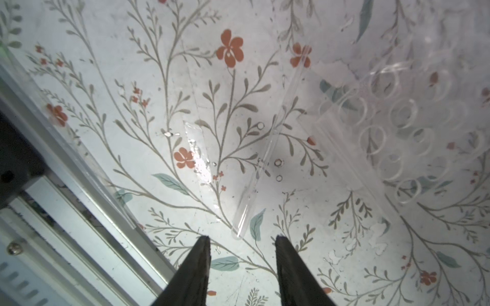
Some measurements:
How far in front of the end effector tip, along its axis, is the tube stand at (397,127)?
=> 5 cm
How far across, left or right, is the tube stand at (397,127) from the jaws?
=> right 11 cm
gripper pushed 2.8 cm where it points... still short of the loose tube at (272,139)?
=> yes
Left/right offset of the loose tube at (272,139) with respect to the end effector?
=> right 2 cm
